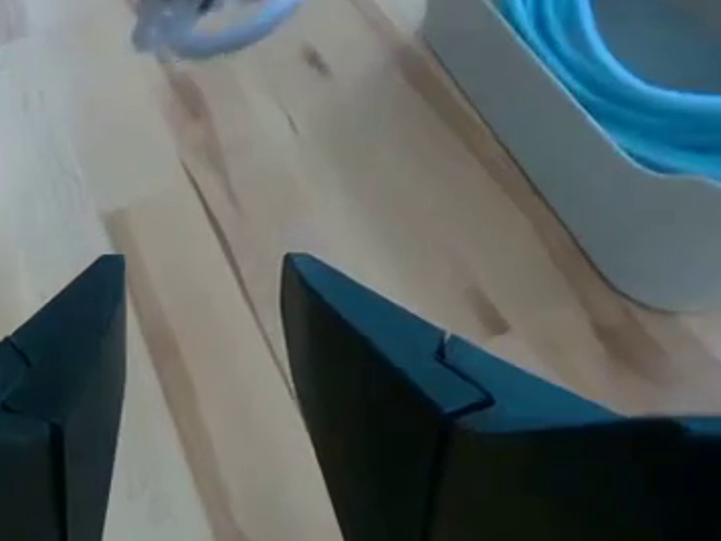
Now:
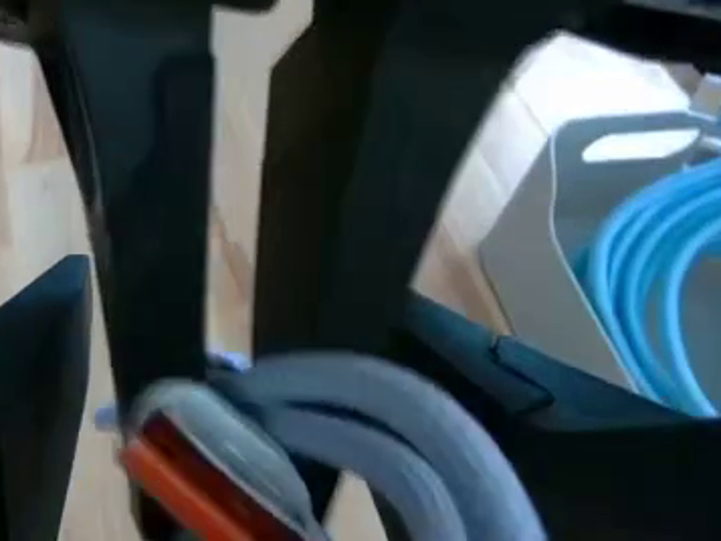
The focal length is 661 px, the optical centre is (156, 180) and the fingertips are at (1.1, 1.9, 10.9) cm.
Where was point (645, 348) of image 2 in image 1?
[568, 48]
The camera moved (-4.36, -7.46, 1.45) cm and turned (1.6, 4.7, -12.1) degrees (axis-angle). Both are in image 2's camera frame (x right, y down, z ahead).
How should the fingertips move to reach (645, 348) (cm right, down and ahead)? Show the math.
In image 1: (568, 48)
Lens distortion: small
Without the rotation = (568, 48) rotated by (-1.6, -4.7, 12.1) degrees = (511, 152)
Shift in y = 152 - 348 = -196 px
Pixels from centre = 152 - 180 = -28 px
Depth = (focal length × move down - pixels from centre × move ahead) / shift = (661 × (-7.46) - (-28) × 1.45) / (-196) = (-4931.06 - (-40.6)) / (-196) = -4890.46 / (-196) = 25.0 cm
Right of the camera ≈ 18.8 cm
Down from the camera ≈ 6.4 cm
Offset = (right, down, depth) - fingertips = (18.8, 6.4, 25.0) - (1.1, 1.9, 10.9) = (17.7, 4.5, 14.1) cm
Is that point where the fingertips would close? no
